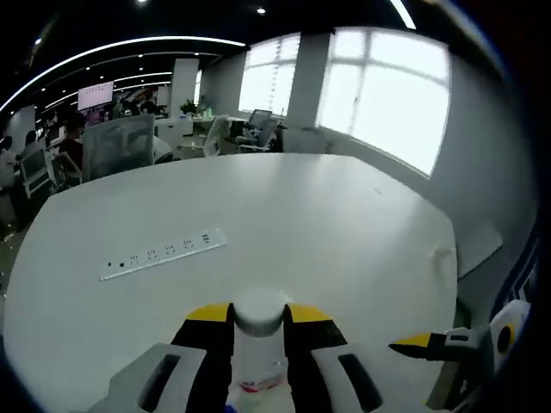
Find the distance between the white power strip at (162, 254) and the camera.
Answer:
around 33.1cm
distance from point (413, 275) to the white power strip at (162, 254)?
Answer:
around 59.0cm
Please tell me the depth of point (225, 218) as seen from the camera.
Answer:
around 44.6cm
How far is point (307, 245) from where the picture was taken?
Answer:
around 39.6cm
